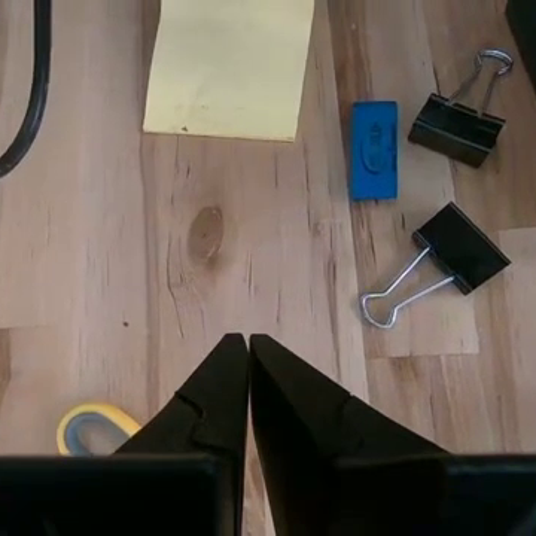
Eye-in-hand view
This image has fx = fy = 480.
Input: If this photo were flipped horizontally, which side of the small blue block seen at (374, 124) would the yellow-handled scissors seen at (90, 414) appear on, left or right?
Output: right
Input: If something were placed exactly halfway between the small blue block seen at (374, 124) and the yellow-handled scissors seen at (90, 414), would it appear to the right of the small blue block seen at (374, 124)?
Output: no
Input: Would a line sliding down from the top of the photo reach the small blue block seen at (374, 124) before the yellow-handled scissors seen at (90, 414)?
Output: yes
